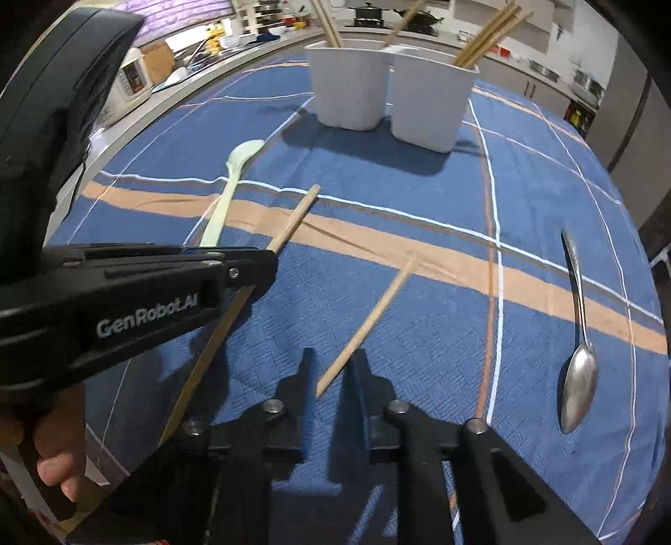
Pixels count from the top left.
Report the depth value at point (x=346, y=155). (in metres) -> About 0.204 m
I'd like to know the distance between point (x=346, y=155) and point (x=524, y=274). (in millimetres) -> About 173 mm
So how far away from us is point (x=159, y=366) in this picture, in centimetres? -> About 12.8 cm
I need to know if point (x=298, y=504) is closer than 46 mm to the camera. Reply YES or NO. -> NO
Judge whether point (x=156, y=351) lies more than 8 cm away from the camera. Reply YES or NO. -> YES
